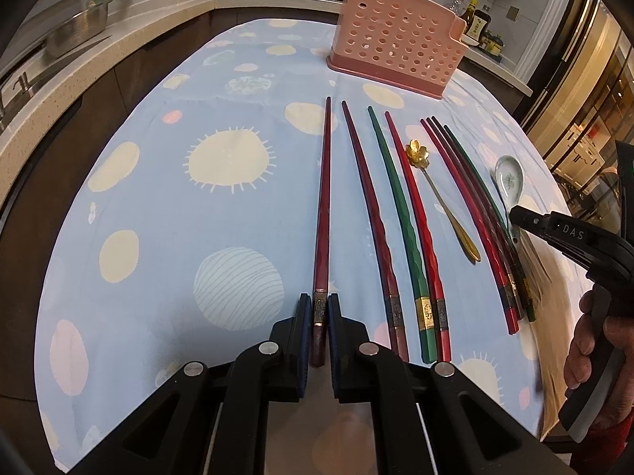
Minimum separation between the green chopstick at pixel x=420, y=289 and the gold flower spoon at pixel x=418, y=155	3 centimeters
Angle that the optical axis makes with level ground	60°
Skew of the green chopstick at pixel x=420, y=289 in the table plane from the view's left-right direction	83°
